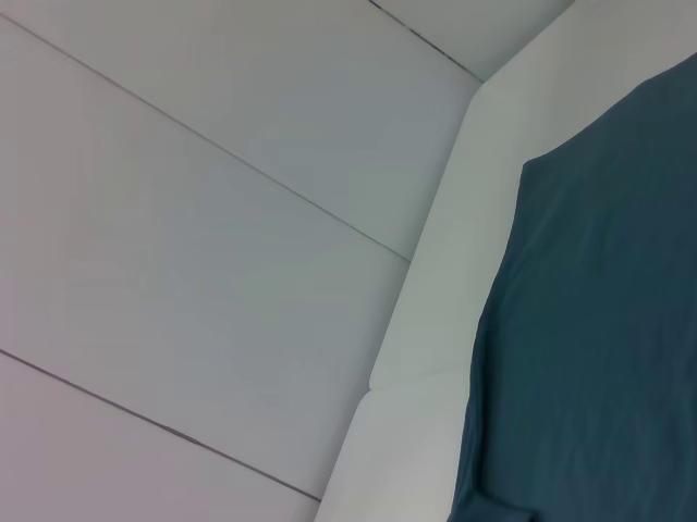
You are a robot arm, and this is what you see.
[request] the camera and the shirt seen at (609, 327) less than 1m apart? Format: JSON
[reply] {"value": true}
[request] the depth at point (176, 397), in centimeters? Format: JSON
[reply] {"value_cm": 82.6}
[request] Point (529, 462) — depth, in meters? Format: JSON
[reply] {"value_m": 0.524}
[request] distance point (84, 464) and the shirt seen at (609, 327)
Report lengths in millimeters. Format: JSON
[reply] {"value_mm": 600}
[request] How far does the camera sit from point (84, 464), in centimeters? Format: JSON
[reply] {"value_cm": 77.2}
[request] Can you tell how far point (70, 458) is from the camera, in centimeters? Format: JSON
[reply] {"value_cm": 76.8}
